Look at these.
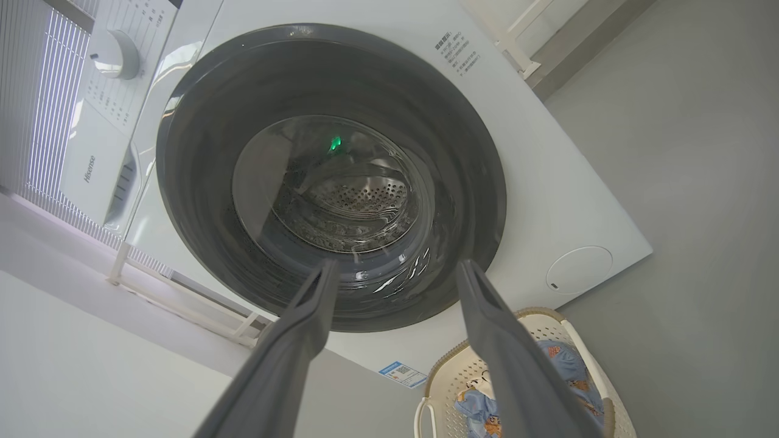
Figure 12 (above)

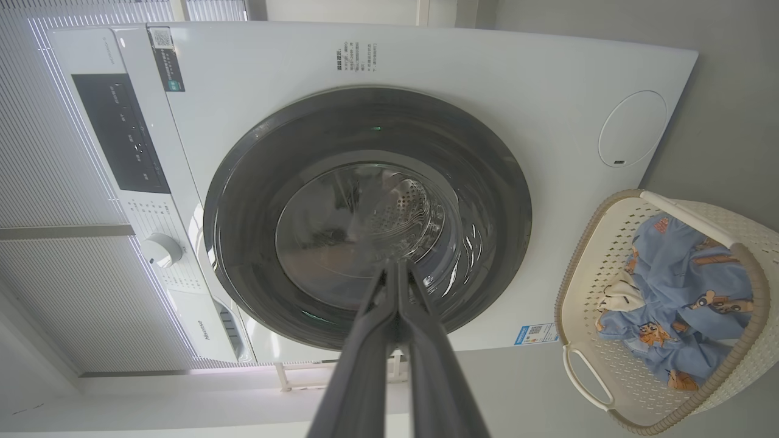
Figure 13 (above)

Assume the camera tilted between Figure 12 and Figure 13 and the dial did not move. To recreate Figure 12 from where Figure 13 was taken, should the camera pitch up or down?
Down
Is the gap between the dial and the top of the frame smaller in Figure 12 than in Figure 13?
Yes
